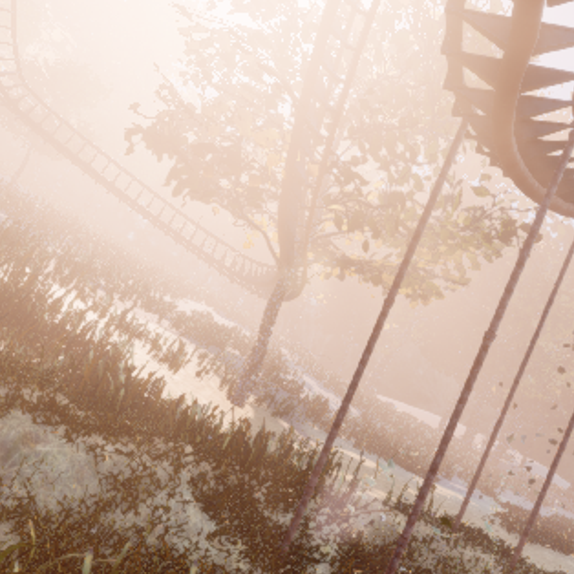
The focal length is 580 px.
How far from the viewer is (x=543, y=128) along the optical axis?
34.2 ft

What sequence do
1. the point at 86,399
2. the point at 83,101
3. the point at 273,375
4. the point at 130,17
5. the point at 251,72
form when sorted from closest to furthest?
1. the point at 86,399
2. the point at 251,72
3. the point at 273,375
4. the point at 83,101
5. the point at 130,17

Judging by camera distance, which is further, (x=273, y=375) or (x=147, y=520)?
(x=273, y=375)

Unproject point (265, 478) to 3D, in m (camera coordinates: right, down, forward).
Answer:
(-0.47, 4.42, 12.93)

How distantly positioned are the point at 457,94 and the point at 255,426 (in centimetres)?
1549

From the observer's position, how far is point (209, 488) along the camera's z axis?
37.6 ft

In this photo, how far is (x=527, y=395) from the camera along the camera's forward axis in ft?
215

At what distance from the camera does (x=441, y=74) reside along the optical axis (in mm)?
23241

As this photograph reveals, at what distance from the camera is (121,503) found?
32.9 ft

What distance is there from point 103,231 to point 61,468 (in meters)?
55.2

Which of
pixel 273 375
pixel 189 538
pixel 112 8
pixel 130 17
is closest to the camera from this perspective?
pixel 189 538

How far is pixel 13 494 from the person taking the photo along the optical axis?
9086mm

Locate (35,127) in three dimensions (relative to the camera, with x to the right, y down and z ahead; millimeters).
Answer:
(-15783, -9693, 40337)

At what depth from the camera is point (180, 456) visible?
1146 cm

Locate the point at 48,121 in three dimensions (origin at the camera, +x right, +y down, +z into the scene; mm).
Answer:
(-18631, -12497, 50200)

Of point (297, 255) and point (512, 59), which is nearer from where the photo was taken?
point (512, 59)

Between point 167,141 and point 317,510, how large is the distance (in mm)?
16235

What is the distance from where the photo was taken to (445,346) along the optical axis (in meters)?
61.3

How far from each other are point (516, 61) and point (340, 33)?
10.7 m

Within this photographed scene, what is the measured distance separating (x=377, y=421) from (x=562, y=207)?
33334mm

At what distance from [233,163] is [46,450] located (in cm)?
1419

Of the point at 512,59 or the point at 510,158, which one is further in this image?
the point at 510,158

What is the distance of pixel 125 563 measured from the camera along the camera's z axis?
354 inches
